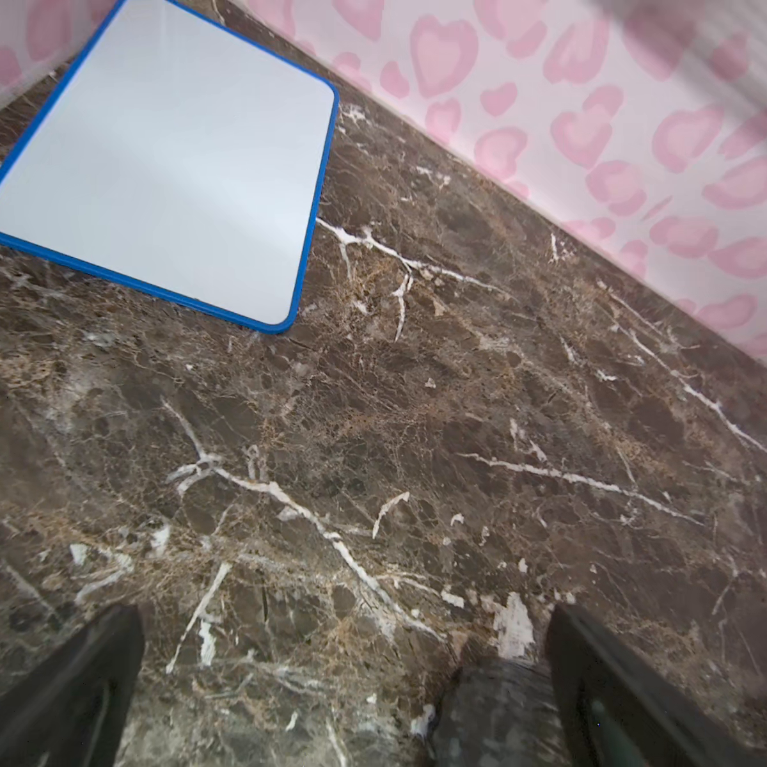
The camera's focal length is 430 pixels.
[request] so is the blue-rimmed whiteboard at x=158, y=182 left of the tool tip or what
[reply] yes
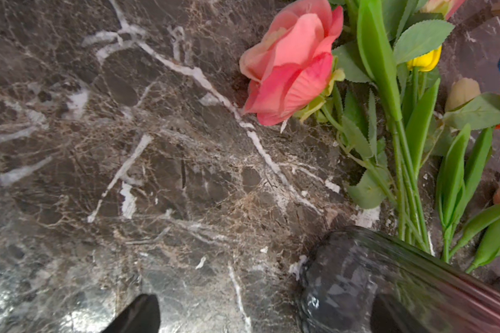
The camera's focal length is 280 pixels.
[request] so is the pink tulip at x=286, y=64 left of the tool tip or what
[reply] no
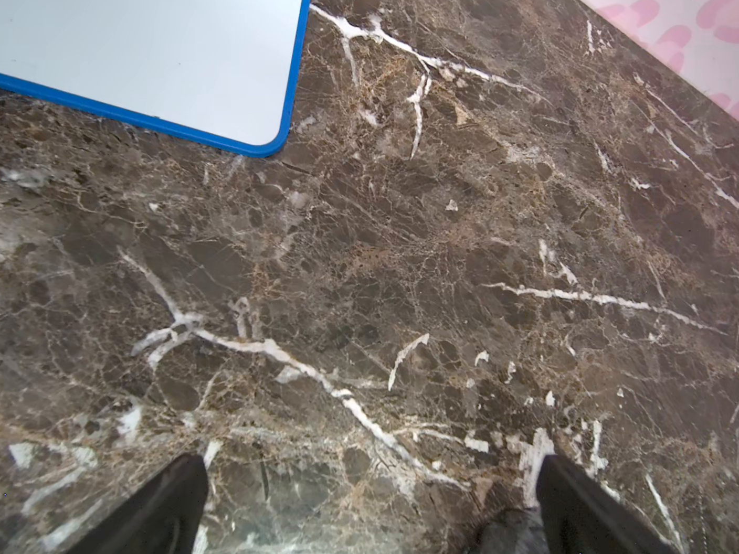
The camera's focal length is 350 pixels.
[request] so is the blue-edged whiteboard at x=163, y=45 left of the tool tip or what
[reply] yes
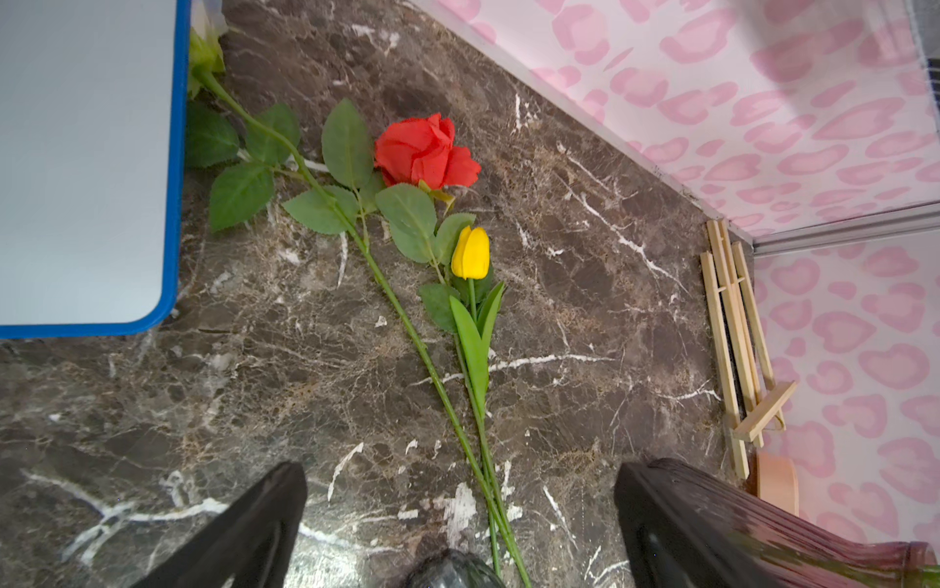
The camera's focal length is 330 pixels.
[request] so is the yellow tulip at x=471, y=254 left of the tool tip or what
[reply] no
